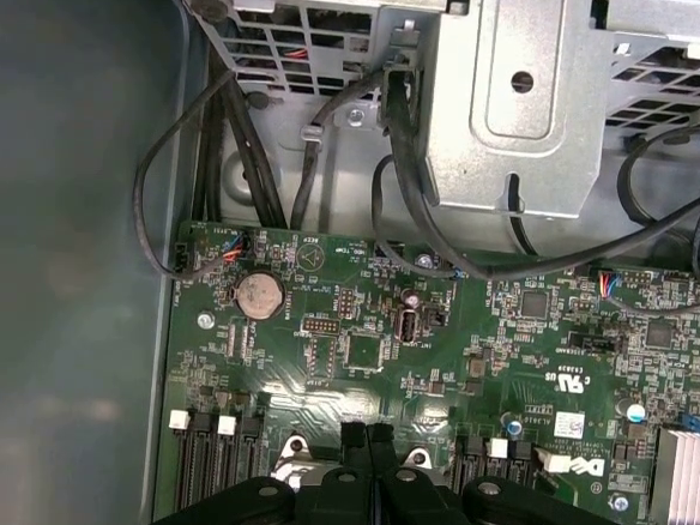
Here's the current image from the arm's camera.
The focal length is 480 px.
Q: Between the point at (229,402) and the metal drive cage at (523,98), what's the distance? Measure in centimetres. Number only.
A: 17.0
Q: How far away from the viewer does the point at (229,402) sit? Measure in centimetres. Number only.
A: 21.3
Q: Which has the lower depth value, the point at (186,170) or the metal drive cage at (523,98)?
A: metal drive cage at (523,98)
